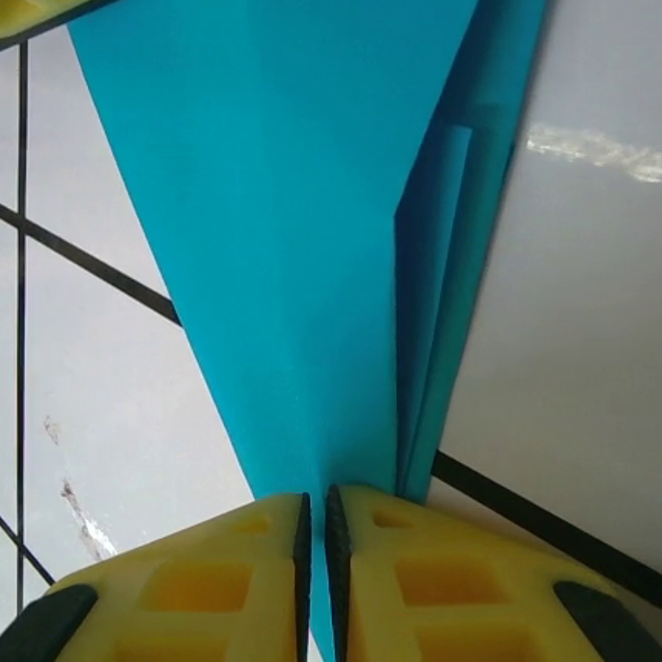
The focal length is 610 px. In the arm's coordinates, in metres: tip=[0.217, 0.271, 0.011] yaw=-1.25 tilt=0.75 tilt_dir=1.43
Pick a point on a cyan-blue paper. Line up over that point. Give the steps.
Cyan-blue paper: pixel (267, 84)
Going straight down, the gripper lands at: (323, 523)
Gap right in the picture ≈ -0.006 m
Gap up in the picture ≈ 0.065 m
Picture right, in the arm's axes = (cos(yaw), sin(yaw)) = (cos(-1.25), sin(-1.25)) = (0.315, -0.949)
Picture up, in the arm's axes = (-sin(yaw), cos(yaw)) = (0.949, 0.315)
Move = gap right × picture right + gap up × picture up = -0.006 × (0.315, -0.949) + 0.065 × (0.949, 0.315) = (0.060, 0.026) m
Goal = tip + move = (0.217, 0.271) + (0.060, 0.026) = (0.277, 0.297) m
Distance to move = √(0.060² + 0.026²) = 0.065 m
Lined up already (within 0.02 m)? 0.065 ≥ 0.02, so no
